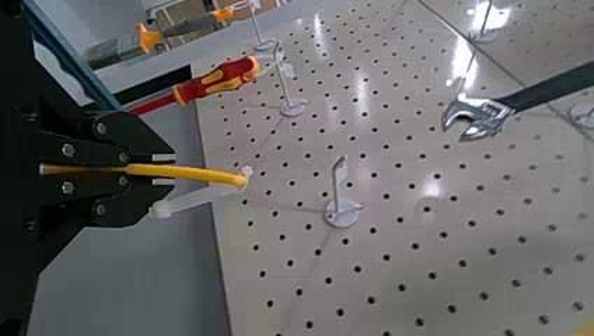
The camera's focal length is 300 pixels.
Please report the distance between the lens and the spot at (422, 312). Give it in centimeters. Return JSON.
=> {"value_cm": 24.8}
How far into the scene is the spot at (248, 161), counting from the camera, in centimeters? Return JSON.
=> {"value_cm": 37.8}
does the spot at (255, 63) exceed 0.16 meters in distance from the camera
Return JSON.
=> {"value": true}
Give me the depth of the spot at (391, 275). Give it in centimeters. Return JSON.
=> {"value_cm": 27.0}
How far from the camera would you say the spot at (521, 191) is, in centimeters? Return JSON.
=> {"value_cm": 28.8}
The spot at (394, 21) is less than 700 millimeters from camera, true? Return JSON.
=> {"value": true}
